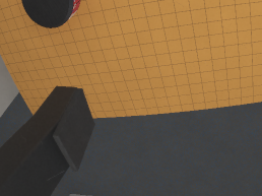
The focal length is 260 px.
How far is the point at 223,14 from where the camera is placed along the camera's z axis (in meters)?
0.309

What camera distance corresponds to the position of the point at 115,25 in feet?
1.163

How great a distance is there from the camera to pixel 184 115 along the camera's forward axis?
5.530 feet

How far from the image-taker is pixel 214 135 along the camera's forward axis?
1.765 metres

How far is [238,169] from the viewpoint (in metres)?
1.995

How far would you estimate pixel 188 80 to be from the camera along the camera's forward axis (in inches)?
15.32

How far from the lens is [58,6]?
1.035 ft

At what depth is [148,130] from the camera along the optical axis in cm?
184.6
